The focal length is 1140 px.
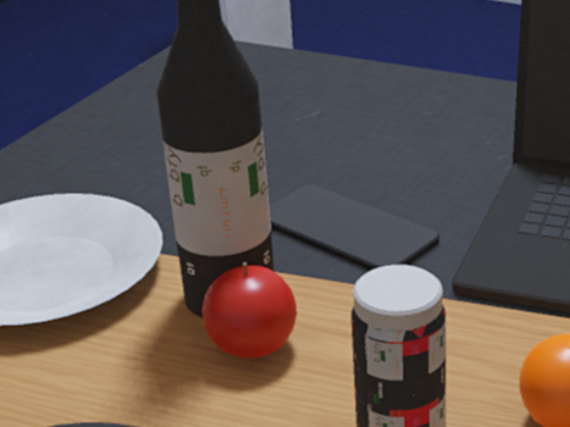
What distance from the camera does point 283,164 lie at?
114.6 centimetres

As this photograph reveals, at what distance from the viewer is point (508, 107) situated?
4.023ft

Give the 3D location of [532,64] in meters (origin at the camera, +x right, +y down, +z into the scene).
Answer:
(0.229, -0.138, 1.042)

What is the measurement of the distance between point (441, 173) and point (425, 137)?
0.083 meters

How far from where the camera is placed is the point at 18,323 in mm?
889

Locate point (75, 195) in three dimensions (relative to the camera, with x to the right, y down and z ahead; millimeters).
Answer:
(-194, -16, 1066)

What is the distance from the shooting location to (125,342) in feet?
2.943

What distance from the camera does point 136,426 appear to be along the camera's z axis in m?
0.775

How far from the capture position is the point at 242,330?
0.830 m

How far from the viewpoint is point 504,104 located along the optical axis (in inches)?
48.62

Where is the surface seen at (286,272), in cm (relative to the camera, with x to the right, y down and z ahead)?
(0.1, 5.0, 97.0)

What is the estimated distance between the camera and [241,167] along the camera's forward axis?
851 mm

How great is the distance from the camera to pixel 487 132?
117.8 centimetres
